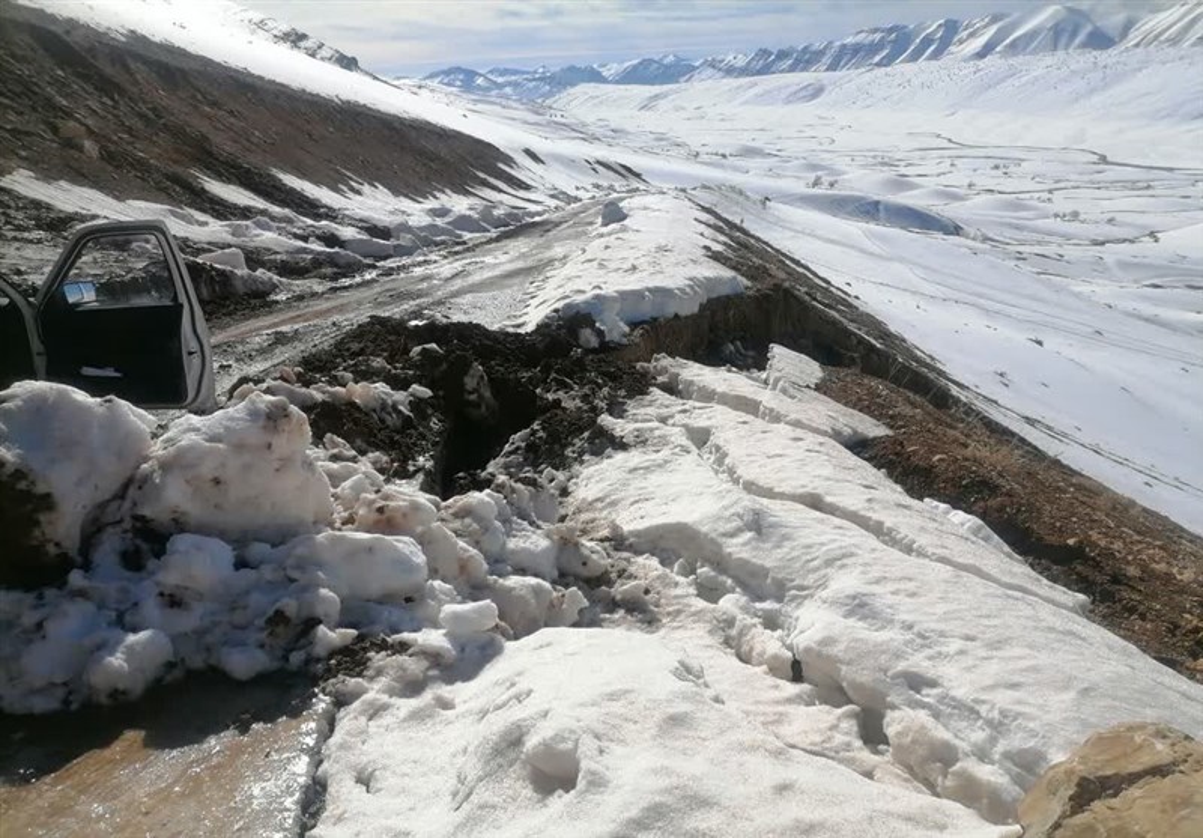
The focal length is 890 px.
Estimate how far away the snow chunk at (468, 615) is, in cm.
478.5
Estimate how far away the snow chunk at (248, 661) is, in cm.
433.6
